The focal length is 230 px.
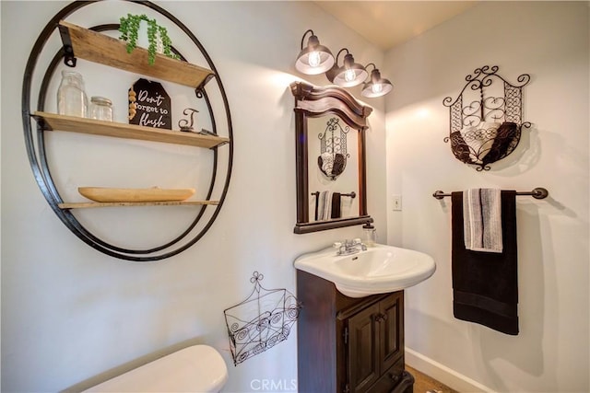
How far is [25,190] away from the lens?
70 centimetres

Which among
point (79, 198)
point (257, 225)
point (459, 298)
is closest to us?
point (79, 198)

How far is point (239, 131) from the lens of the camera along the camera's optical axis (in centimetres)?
114

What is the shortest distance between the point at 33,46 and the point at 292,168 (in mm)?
1047

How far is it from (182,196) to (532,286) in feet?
6.00

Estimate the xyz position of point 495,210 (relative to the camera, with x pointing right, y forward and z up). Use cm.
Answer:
(112, 130, -8)

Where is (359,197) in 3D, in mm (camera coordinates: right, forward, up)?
(464, 1684, -7)

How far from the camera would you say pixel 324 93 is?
1423 mm

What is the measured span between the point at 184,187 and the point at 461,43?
1.90 m

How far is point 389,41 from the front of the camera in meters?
1.80

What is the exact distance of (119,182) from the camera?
839 millimetres

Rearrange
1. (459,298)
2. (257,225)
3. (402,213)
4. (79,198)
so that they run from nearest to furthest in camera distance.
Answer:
1. (79,198)
2. (257,225)
3. (459,298)
4. (402,213)

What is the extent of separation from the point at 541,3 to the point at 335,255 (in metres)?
1.74

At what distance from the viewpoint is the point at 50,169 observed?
73cm

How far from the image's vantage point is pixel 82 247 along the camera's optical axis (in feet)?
2.55

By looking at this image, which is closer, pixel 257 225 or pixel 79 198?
pixel 79 198

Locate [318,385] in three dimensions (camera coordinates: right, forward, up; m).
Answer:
(0.12, 1.18, -0.96)

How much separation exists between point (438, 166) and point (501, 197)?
424 mm

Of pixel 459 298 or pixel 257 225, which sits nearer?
pixel 257 225

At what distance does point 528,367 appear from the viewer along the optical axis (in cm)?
129

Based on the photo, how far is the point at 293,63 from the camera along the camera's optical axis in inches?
53.2

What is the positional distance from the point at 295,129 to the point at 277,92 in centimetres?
22

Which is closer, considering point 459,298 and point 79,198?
point 79,198
